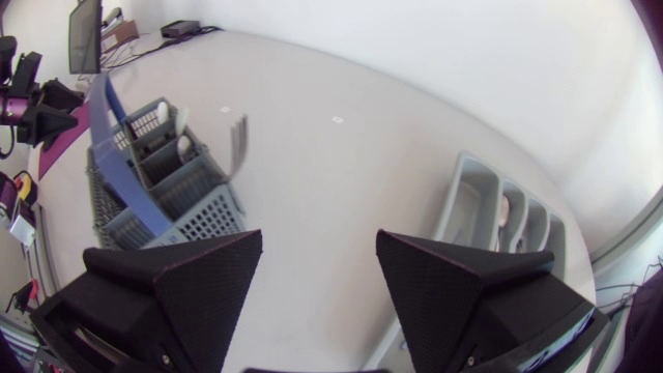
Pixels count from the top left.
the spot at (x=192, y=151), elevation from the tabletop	112mm
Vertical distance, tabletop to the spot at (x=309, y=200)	0mm
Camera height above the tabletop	283mm
